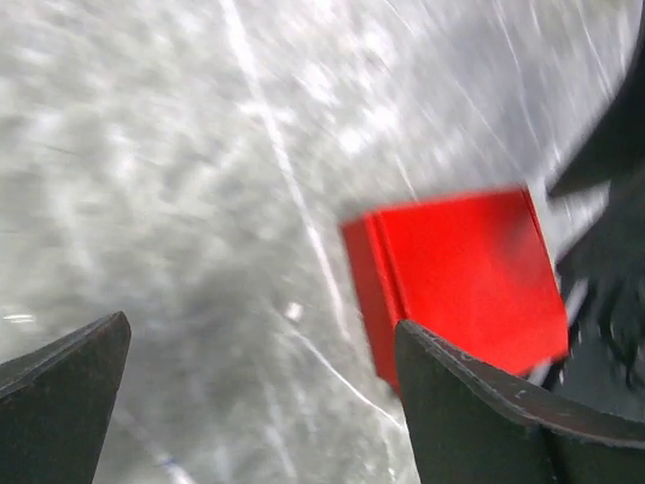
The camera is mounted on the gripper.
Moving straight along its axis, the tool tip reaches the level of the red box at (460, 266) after 7.6 cm.
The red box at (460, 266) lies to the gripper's right.
